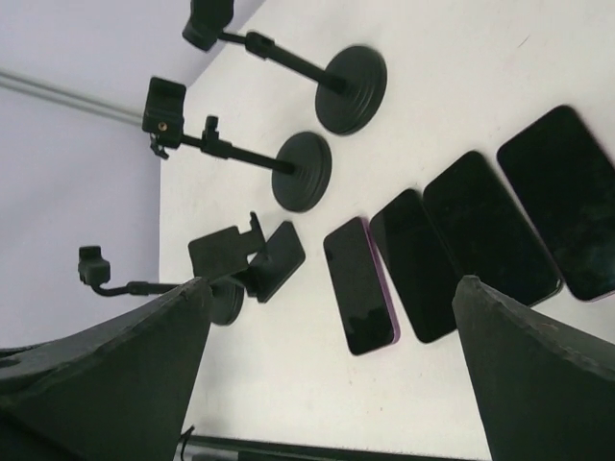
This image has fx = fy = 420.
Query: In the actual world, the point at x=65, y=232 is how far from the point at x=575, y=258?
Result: Somewhere around 91.7 cm.
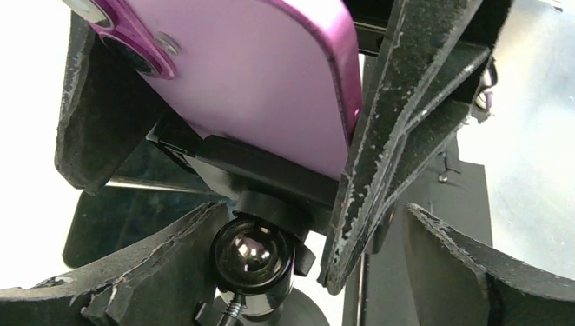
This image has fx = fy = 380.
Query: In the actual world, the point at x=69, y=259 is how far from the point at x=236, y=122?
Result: Somewhere around 27.0 cm.
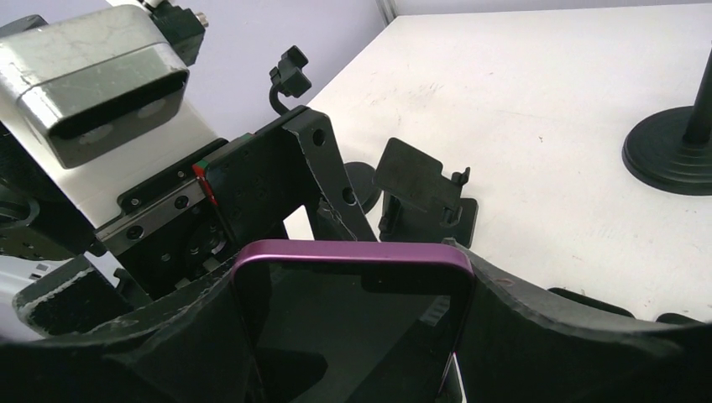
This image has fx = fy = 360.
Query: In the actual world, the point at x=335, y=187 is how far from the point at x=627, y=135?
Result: Somewhere around 39.5 cm.
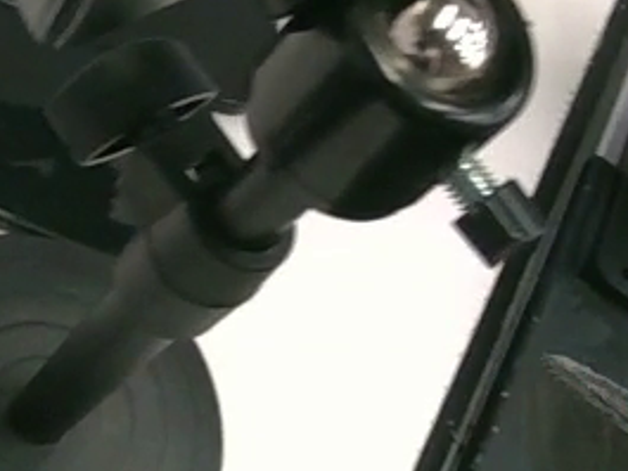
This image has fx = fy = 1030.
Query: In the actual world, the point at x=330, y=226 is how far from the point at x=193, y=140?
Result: Somewhere around 19.8 cm.
